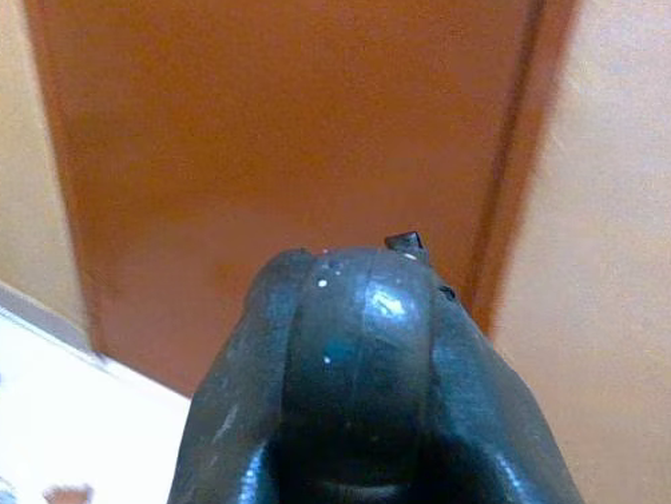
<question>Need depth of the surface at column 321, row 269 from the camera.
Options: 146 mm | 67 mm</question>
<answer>67 mm</answer>
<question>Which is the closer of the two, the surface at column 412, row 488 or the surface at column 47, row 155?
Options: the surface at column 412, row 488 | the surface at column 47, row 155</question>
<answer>the surface at column 412, row 488</answer>
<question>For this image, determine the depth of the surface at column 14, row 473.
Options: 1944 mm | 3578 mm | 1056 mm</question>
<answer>1056 mm</answer>
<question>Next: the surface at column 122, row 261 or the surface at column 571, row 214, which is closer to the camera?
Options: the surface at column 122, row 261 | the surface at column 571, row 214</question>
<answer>the surface at column 571, row 214</answer>
